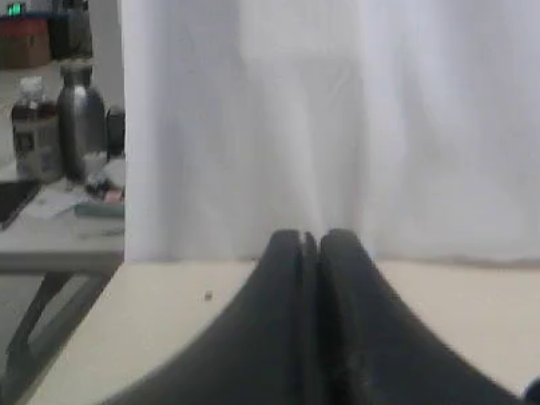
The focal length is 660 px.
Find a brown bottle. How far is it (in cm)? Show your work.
Position in the image: (32, 115)
Edges: (31, 78), (40, 180)
Size in pixels = √((40 - 31)² + (180 - 78)²) = 102 px
Actual size ≈ 16.6 cm
Distance from the camera = focal length × actual size / size in pixels = 660 × 16.6 / 102 = 107.4 cm
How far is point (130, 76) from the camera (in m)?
0.671
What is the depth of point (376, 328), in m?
0.081
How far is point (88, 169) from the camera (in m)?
1.056
